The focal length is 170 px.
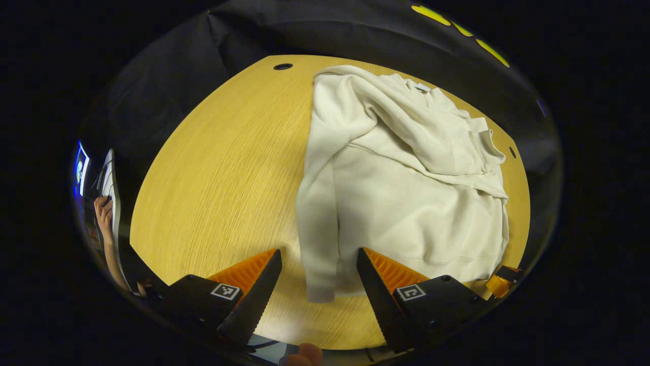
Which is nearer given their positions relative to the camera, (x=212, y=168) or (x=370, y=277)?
(x=370, y=277)

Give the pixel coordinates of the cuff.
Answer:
(320, 290)

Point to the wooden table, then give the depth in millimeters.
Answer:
(218, 178), 194 millimeters

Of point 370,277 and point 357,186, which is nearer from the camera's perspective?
point 370,277

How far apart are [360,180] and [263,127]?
0.173 m

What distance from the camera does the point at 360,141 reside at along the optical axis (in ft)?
0.642

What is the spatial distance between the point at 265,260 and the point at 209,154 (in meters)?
0.212

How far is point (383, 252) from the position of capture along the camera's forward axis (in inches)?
5.80

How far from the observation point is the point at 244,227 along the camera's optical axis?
0.170 m

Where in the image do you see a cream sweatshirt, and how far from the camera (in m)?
[406,203], 0.165 m

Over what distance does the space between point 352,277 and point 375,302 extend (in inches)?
2.38

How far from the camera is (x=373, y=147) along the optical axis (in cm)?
19.3

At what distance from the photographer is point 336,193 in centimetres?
17.2

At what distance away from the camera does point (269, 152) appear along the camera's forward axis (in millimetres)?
207

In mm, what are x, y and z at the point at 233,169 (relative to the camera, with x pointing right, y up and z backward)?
(-126, 28, -199)

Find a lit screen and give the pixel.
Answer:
[80, 168]

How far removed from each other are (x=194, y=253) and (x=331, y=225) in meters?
0.198

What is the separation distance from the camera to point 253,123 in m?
0.231

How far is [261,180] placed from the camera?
192 millimetres

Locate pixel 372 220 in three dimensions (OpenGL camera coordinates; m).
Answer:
(0.050, -0.039, -0.159)

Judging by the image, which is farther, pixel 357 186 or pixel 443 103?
pixel 443 103
